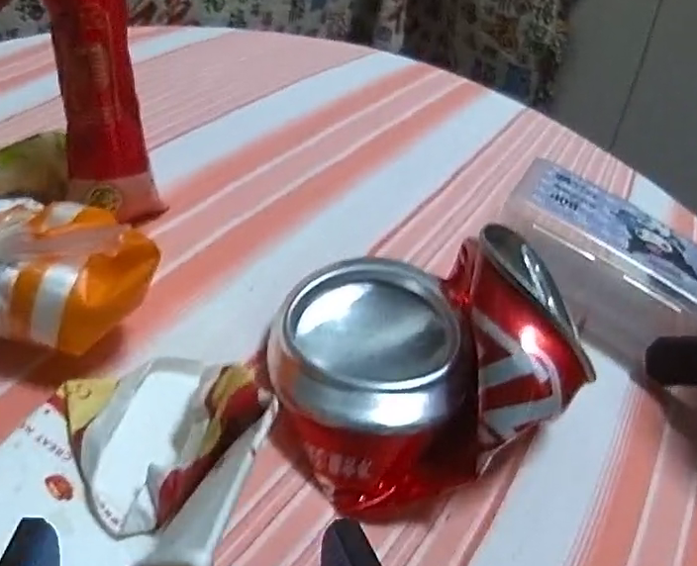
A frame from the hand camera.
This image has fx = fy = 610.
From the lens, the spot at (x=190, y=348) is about 0.181 m away.
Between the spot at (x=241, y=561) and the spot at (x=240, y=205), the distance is 0.148 m.
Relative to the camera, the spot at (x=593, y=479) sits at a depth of 0.176 m.
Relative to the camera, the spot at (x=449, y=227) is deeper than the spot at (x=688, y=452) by 0.068 m.
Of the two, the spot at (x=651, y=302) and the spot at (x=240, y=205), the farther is the spot at (x=240, y=205).
